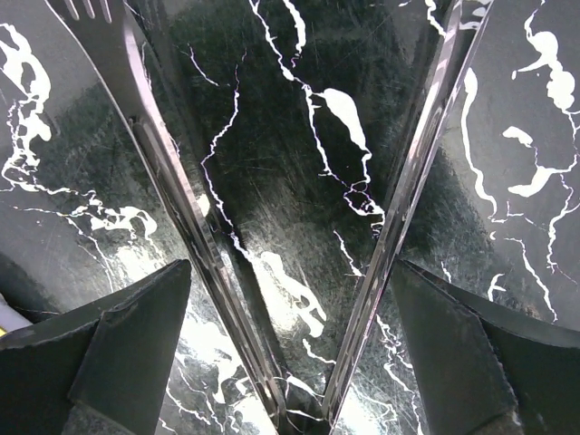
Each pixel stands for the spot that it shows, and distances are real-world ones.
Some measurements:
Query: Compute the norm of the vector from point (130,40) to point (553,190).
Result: 0.17 m
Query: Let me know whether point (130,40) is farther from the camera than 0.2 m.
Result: No
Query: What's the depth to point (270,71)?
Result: 0.13 m
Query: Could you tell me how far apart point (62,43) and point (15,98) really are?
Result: 0.03 m
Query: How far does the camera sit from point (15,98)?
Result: 0.14 m
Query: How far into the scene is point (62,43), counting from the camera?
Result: 0.13 m
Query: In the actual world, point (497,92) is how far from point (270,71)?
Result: 0.08 m
